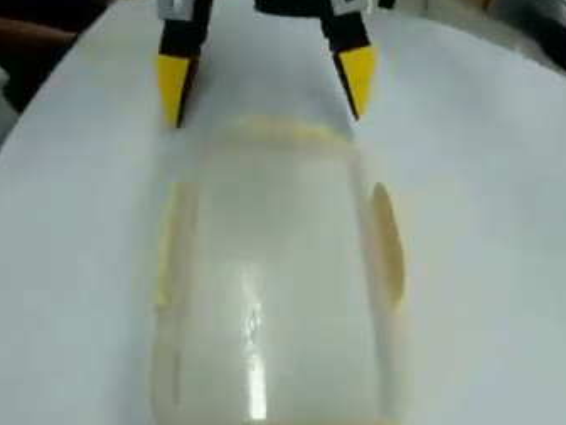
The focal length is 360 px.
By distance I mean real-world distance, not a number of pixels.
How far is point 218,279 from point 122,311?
49mm

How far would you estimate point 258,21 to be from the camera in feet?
1.171

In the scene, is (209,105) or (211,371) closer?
(211,371)

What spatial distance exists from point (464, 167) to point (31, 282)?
291mm

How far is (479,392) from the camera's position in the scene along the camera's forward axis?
0.143m

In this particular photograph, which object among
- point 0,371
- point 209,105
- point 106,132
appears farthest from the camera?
point 209,105

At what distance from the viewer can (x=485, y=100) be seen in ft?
1.060

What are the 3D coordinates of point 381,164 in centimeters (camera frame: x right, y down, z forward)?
(6.5, -3.3, 22.9)

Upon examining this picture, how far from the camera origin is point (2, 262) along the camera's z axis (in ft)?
0.511

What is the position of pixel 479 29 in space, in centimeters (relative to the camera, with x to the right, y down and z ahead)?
(191.0, -189.0, 281.3)

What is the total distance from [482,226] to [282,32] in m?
0.267

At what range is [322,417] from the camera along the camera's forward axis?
131mm

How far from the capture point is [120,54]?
0.294m

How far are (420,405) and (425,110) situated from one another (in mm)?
235

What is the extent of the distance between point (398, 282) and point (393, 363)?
0.043 metres

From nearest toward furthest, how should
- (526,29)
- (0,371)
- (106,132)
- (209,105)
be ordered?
(0,371) < (106,132) < (209,105) < (526,29)

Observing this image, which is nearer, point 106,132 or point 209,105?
point 106,132

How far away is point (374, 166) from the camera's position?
0.227 metres

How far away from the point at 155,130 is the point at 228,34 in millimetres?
164

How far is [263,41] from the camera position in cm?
32.2

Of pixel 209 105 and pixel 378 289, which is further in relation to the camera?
pixel 209 105

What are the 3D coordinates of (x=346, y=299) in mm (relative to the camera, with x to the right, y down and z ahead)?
(31, 41, 167)

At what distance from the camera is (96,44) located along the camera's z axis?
309mm
